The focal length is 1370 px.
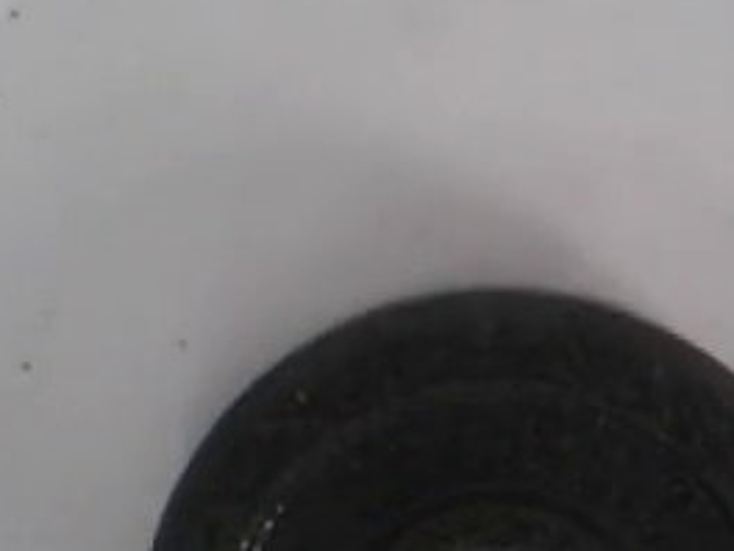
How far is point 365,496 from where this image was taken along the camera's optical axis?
17.5cm

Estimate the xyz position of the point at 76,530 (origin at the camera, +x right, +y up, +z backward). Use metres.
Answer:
(-0.040, -0.035, -0.193)

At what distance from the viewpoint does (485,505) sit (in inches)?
6.83

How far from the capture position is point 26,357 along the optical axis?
0.627 feet

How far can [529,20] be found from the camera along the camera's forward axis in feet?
0.589

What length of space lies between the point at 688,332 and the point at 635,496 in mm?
24

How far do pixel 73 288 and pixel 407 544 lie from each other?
0.187ft

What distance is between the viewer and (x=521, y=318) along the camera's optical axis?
170 millimetres

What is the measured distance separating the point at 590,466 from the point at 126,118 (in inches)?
3.00

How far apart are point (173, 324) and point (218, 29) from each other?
3.9cm

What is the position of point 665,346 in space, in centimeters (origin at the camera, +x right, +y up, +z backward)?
(3.7, -0.9, -16.9)

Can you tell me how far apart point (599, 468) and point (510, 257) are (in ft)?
0.101

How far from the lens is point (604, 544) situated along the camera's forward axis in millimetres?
173

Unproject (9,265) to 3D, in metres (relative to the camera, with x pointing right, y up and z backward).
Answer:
(-0.048, 0.001, -0.191)

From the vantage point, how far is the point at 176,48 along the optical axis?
186 mm

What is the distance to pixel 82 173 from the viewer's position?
188 millimetres

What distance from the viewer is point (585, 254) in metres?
0.181
